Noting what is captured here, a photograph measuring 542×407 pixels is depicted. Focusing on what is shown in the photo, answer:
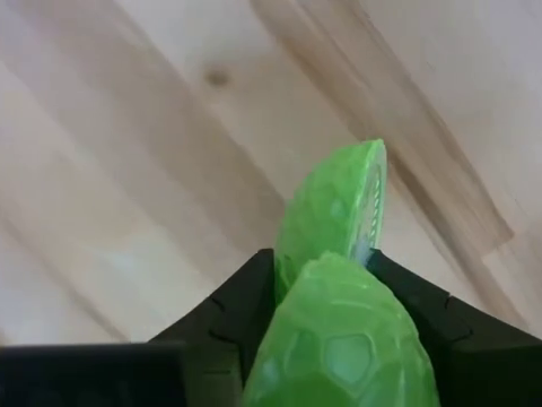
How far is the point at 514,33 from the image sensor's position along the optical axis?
109 millimetres

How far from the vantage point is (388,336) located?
0.061m

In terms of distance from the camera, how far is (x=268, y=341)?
6.4 cm

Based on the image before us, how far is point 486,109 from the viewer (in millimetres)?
118

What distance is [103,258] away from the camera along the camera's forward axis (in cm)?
14.7

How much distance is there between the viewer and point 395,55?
0.376ft

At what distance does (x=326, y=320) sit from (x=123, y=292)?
114 millimetres

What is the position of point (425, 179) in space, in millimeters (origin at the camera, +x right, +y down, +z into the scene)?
(54, -9, 127)

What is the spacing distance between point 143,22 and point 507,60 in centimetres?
11.5

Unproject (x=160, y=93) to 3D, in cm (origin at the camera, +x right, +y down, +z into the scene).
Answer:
(-3.6, -3.6, 12.4)

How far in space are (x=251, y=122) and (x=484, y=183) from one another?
0.085m

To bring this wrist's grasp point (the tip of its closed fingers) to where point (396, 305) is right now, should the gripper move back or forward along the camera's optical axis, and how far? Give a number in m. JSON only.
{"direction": "back", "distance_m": 0.040}

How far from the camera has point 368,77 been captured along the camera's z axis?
0.117m

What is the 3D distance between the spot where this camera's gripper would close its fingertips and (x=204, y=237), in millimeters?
53

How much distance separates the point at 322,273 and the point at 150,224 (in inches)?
3.54

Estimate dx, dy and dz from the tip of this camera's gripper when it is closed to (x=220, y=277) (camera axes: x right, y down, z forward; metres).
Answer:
(-0.036, 0.011, 0.038)

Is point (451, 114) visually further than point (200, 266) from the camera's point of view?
No

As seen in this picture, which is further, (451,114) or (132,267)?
(132,267)

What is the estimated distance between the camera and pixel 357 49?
0.377ft

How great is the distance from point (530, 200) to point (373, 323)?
0.335 ft

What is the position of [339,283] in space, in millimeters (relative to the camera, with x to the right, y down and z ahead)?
(13, 15, 67)

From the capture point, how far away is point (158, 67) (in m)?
0.122

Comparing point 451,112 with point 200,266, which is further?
point 200,266

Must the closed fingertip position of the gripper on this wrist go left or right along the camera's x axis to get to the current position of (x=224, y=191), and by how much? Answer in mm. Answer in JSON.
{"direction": "left", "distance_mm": 34}
